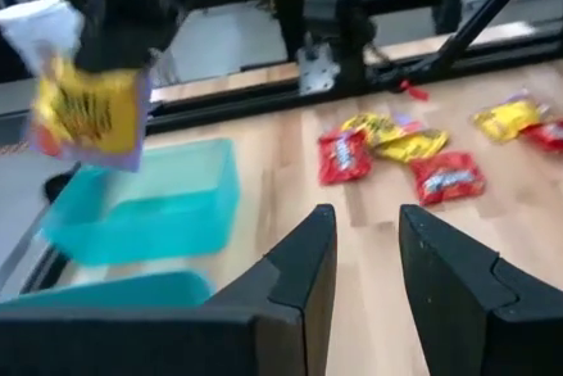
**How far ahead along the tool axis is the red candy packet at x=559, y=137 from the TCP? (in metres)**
Around 0.357 m to go.

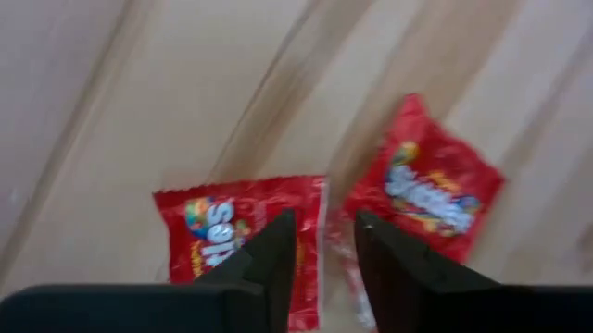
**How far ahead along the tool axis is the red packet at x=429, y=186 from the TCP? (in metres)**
Around 0.035 m to go.

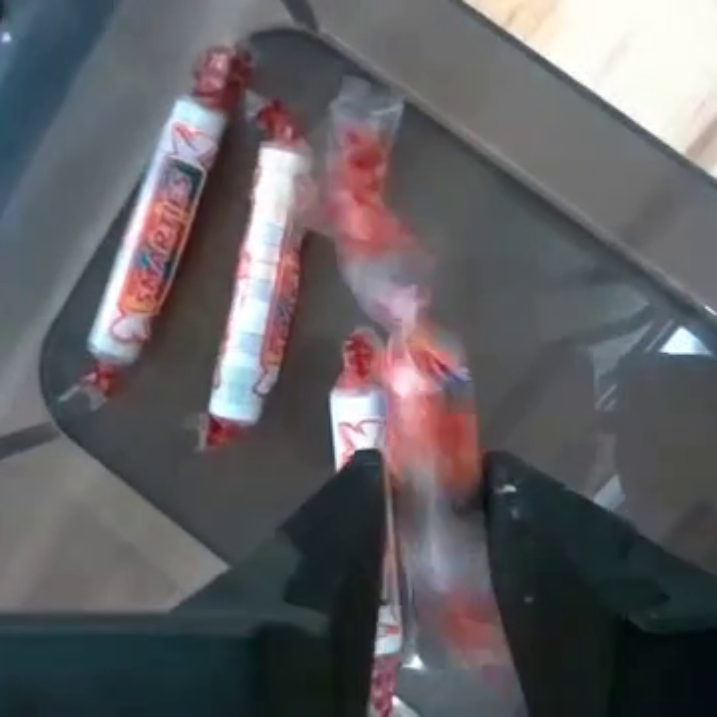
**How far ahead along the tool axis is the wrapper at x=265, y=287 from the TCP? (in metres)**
Around 0.046 m to go.

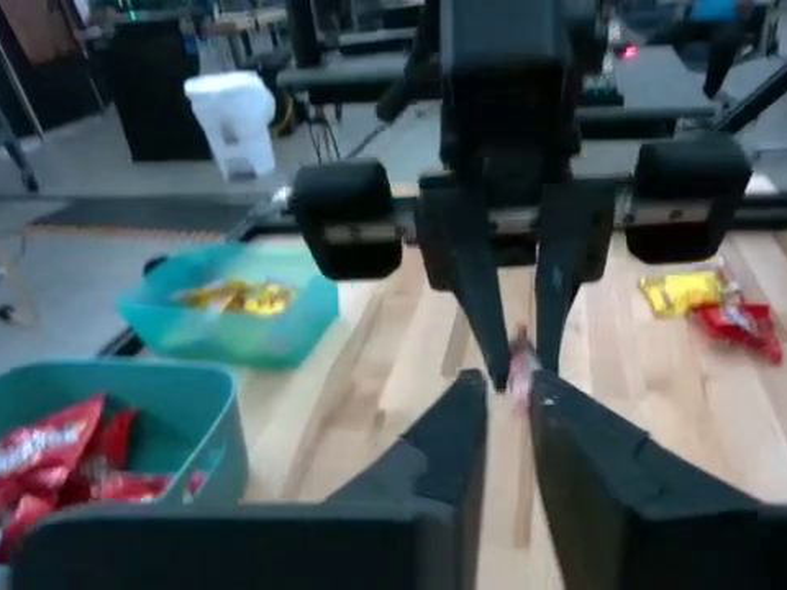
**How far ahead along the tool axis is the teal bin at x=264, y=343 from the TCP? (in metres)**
Around 0.337 m to go.

